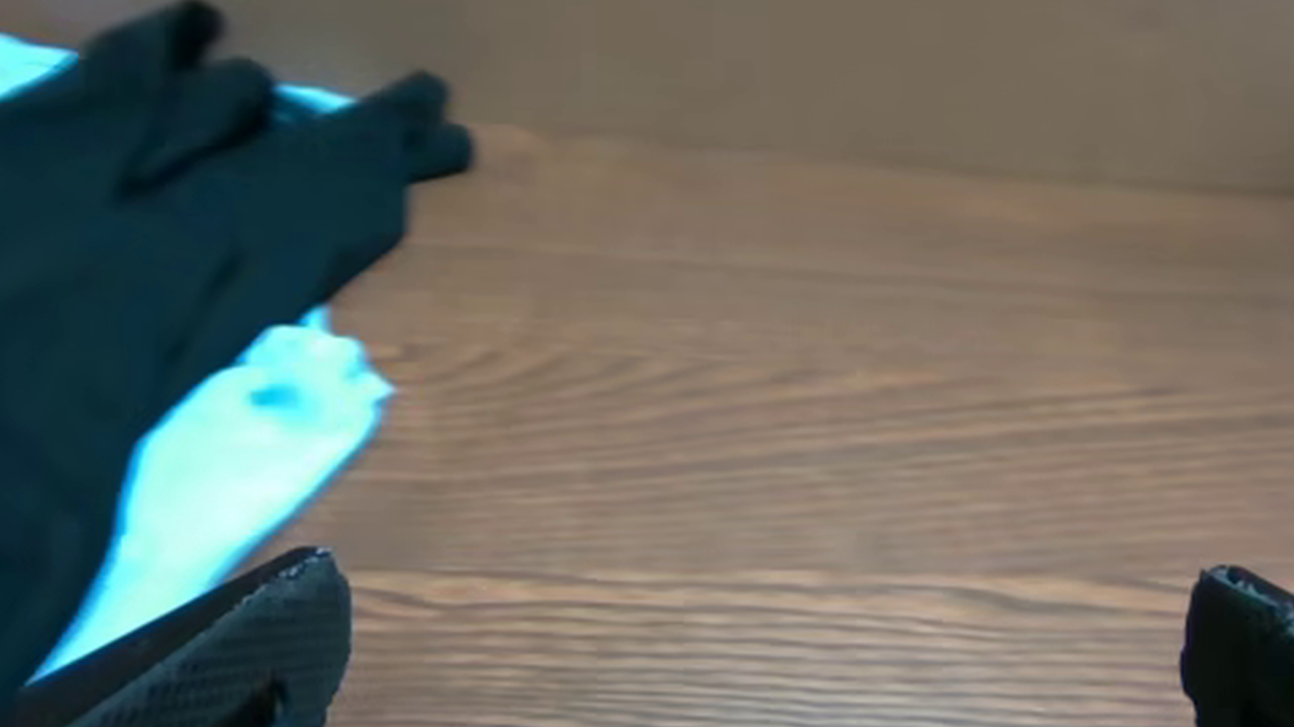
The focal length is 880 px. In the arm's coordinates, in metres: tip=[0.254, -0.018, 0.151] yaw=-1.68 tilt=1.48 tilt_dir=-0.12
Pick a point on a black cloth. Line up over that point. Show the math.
Black cloth: at (136, 228)
Where the gripper would land: below the picture
Offset right in the picture: about -0.259 m
Offset up in the picture: about 0.270 m
Picture right, in the arm's axes = (cos(yaw), sin(yaw)) = (cos(-1.68), sin(-1.68)) = (-0.109, -0.994)
Picture up, in the arm's axes = (-sin(yaw), cos(yaw)) = (0.994, -0.109)
Move = offset right * picture right + offset up * picture up = -0.259 * (-0.109, -0.994) + 0.270 * (0.994, -0.109) = (0.297, 0.228) m
Goal = tip + move = (0.254, -0.018) + (0.297, 0.228) = (0.551, 0.210) m
Length of the move = sqrt(0.297^2 + 0.228^2) = 0.374 m
Lined up already (within 0.02 m)? 0.374 >= 0.02, so no
